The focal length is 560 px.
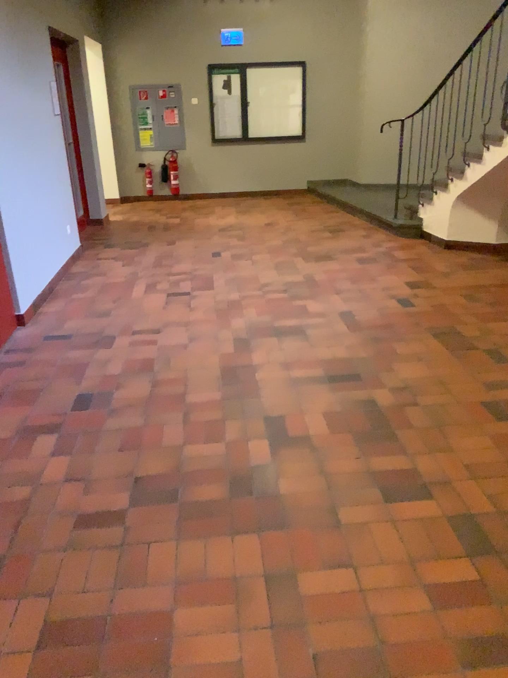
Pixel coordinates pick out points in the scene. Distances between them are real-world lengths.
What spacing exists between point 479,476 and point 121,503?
1476 millimetres

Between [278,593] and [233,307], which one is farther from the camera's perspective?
[233,307]

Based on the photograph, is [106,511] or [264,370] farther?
[264,370]

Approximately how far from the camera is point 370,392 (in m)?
3.05

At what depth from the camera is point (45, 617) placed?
5.82ft

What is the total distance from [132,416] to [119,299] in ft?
6.22

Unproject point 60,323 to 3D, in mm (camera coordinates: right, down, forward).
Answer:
(-1415, -62, 4141)

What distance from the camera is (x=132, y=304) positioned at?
4.48 m

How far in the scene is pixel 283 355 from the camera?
3.53 meters

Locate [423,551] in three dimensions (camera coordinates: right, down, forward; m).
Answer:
(0.60, 0.77, 1.98)

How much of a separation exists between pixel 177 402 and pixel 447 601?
5.52 ft

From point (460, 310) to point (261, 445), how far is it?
7.40 ft

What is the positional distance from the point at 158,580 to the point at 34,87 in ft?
14.0

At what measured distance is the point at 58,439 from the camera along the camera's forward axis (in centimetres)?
271

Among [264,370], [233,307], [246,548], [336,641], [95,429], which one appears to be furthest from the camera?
[233,307]

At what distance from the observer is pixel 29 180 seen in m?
4.36

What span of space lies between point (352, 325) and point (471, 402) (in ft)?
3.89

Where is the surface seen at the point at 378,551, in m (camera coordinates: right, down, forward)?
(0.44, 0.77, 1.98)

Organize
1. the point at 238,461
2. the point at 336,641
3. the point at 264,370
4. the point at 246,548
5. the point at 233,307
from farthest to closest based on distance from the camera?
the point at 233,307, the point at 264,370, the point at 238,461, the point at 246,548, the point at 336,641

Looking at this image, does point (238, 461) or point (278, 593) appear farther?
point (238, 461)

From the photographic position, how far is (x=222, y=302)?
4492mm

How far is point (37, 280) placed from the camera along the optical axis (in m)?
4.43

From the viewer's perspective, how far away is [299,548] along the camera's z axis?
201 centimetres
